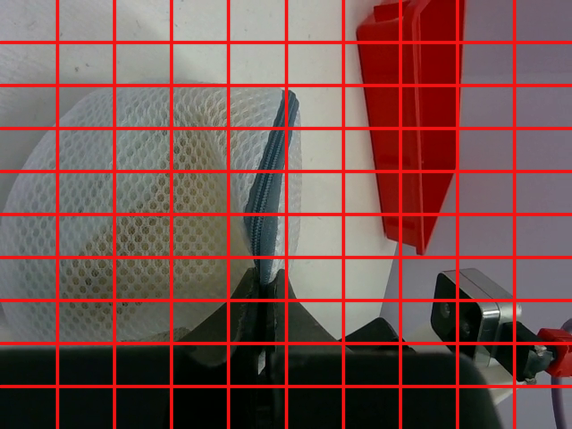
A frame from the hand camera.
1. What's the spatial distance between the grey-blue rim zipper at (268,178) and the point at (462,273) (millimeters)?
About 131 mm
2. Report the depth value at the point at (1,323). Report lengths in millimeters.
About 176 mm
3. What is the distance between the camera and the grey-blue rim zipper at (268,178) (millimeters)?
About 135 mm
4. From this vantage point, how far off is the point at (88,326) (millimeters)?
About 146 mm
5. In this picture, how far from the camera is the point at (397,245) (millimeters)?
About 830 mm
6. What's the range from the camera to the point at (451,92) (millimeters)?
About 686 mm
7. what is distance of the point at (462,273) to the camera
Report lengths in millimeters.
About 197 mm
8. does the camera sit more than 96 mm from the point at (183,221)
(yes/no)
Yes
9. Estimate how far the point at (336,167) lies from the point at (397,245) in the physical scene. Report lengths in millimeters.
About 435 mm
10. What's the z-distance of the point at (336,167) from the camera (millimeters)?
About 463 mm
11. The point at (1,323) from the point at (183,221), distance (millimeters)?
About 118 mm
